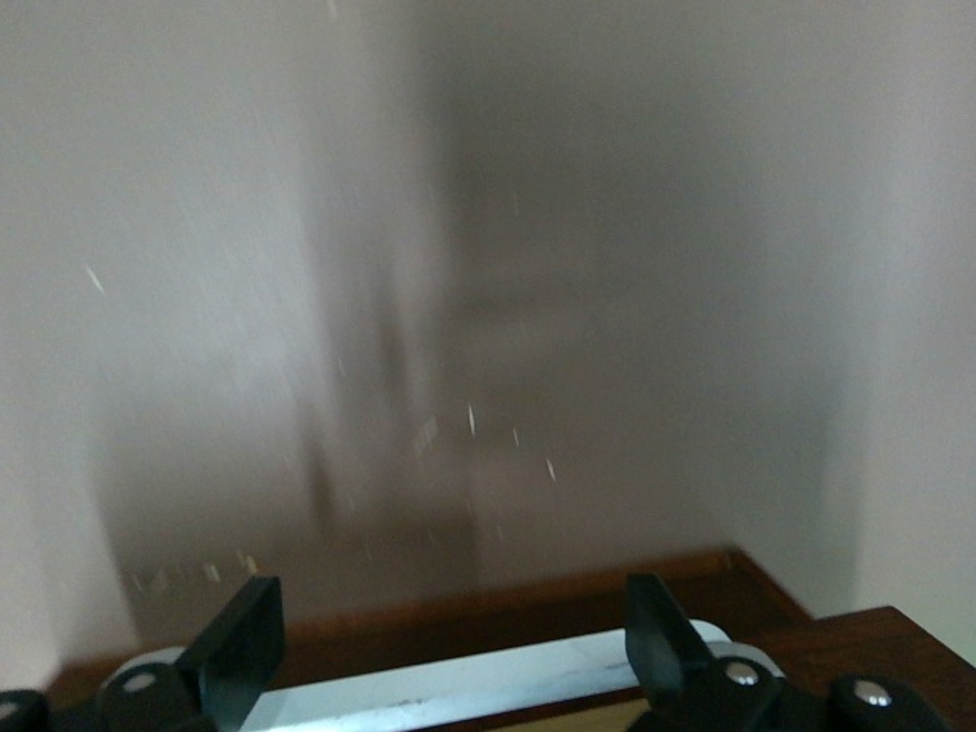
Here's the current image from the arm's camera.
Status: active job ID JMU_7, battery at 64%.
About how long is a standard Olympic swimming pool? An Olympic swimming pool is 50 metres long.
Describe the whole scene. A smooth grey surface with blurry reflections and small light flecks or scratches fills most of the view. Along the bottom is dark reddish-brown material that looks like wood, with a pale bar in front of it. Two black gripper fingers with shiny fasteners reach in from the lower edge.
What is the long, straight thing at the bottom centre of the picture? A pale white or silvery bar
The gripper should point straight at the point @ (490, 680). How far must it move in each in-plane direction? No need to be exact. 0.01 metres to the right, 0.03 metres down
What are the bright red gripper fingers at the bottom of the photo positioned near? The fingers are black, not red; they're near a pale bar.
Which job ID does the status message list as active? The active job ID is JMU_7.
